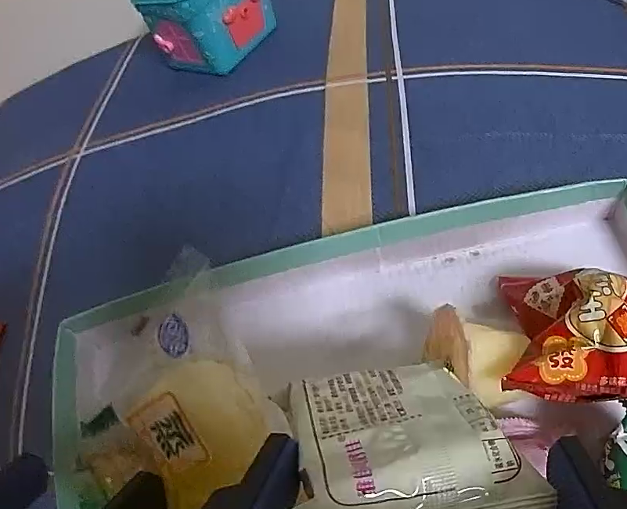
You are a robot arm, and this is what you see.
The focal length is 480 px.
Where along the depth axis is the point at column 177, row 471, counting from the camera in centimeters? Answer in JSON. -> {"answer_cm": 15.5}
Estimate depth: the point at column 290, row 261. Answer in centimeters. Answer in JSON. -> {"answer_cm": 21.2}
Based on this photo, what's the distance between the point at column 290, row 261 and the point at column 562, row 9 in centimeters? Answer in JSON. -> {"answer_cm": 28.7}
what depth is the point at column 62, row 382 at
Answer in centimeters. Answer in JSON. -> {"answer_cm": 20.9}
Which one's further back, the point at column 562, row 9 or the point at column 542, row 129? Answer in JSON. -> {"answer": "point at column 562, row 9"}
